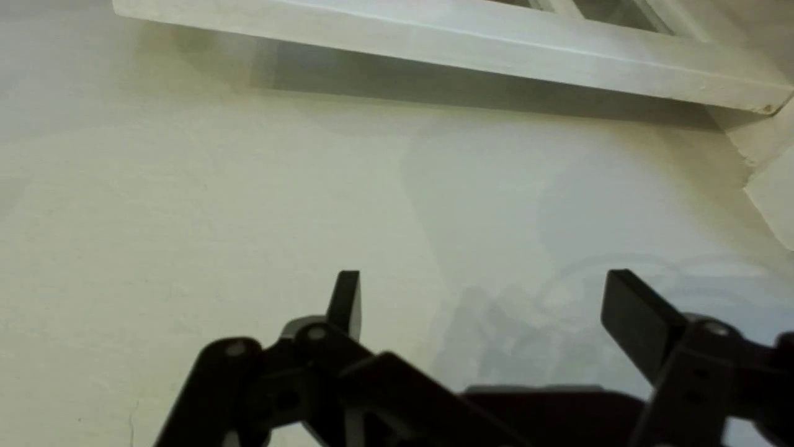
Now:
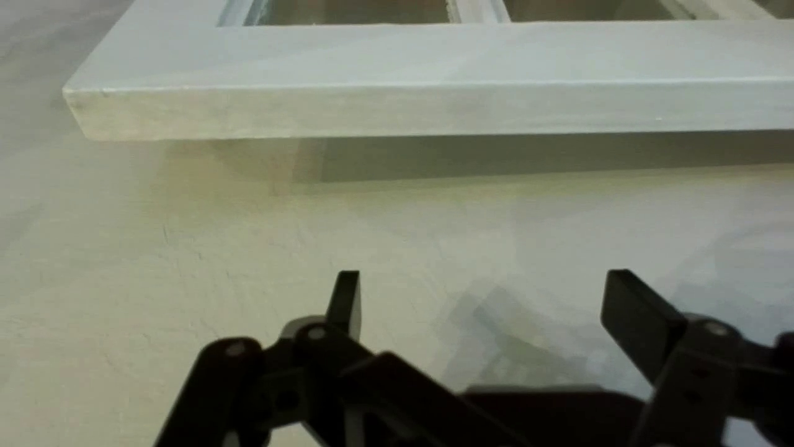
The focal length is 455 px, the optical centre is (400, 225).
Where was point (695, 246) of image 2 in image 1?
[526, 158]
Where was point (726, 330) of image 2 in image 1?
on the gripper
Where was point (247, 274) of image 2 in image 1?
[216, 144]
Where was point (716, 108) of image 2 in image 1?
[541, 64]
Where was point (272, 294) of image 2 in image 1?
[237, 159]
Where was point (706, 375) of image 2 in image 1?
on the gripper
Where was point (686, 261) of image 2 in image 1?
[520, 166]
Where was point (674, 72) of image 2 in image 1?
[519, 36]
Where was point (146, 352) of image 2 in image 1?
[139, 187]
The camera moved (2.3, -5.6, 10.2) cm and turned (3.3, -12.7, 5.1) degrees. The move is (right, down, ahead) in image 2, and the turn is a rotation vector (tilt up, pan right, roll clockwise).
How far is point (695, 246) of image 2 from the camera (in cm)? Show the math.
Match in image 1: (526, 158)
Lens distortion: small
Corrected for the turn = (526, 158) rotated by (-3.3, 12.7, -5.1) degrees = (636, 163)
Disparity in y = 163 - 246 = -83 px
Pixels from centre = 163 - 225 = -62 px
Depth = (focal length * move down - pixels from centre * move ahead) / disparity = (455 * (-5.6) - (-62) * 10.2) / (-83) = (-2548 - (-632.4)) / (-83) = -1915.6 / (-83) = 23.1 cm
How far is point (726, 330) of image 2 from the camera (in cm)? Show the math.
Match in image 1: it moves with the camera, so can't triangulate
Estimated depth: about 11.4 cm
